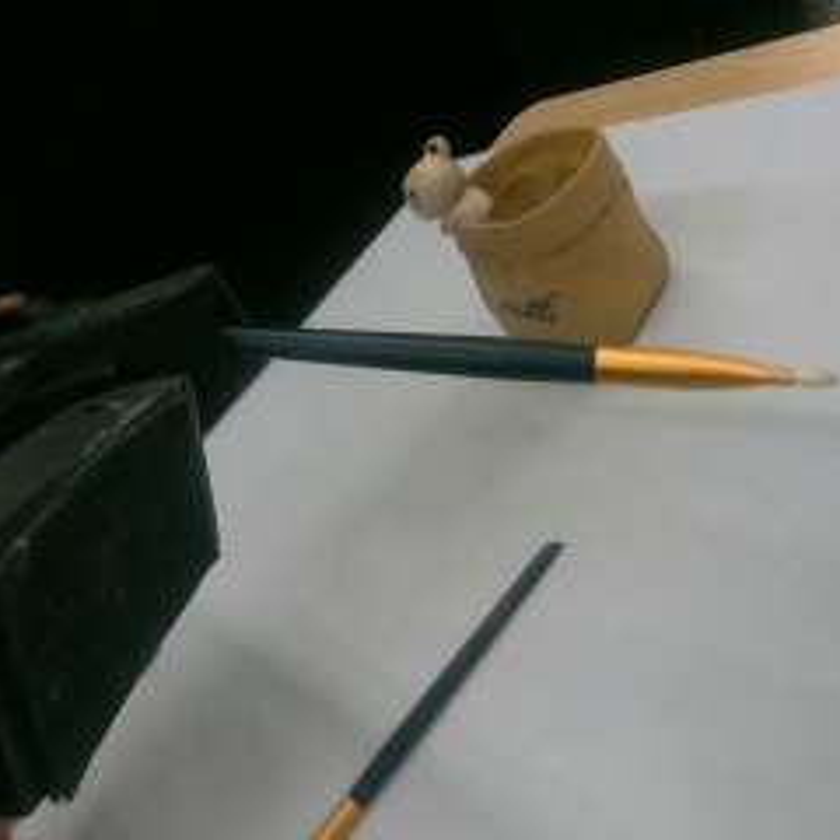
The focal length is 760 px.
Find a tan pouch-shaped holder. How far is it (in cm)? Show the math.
Position in the image: (565, 250)
Edge pixels: (481, 288), (636, 207)
Apparent span = sqrt((636 - 481)^2 + (288 - 207)^2) = 175 px
True span ≈ 7.4 cm
Distance = focal length * true span / apparent span = 760 * 7.4 / 175 = 32.1 cm
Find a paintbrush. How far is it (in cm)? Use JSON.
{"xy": [281, 341], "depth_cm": 16.1}
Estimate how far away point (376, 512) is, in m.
0.349
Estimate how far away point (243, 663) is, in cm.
32.8
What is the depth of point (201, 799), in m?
0.287
